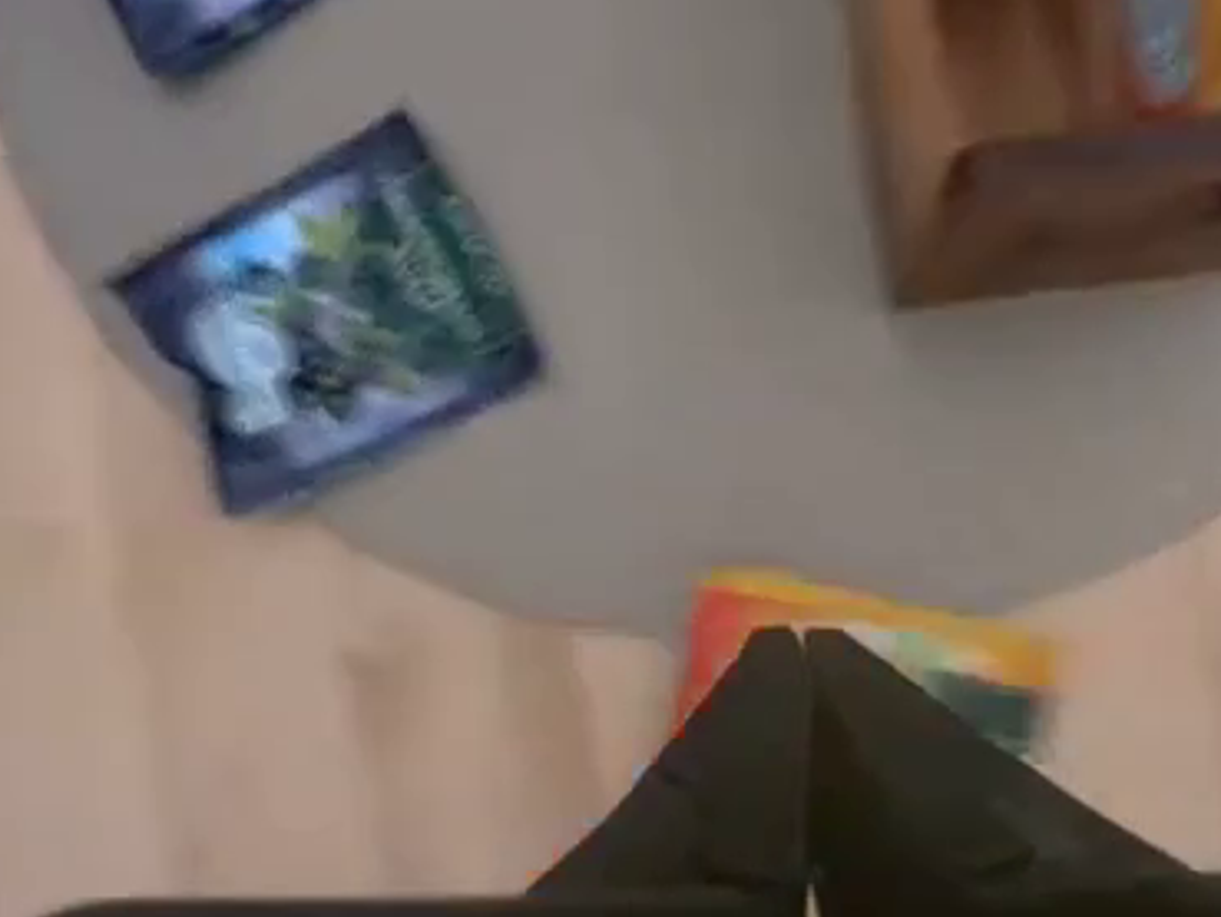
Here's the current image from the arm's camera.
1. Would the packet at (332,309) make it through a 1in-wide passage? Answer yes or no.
No
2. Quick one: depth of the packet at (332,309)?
It's about 9.0in away.
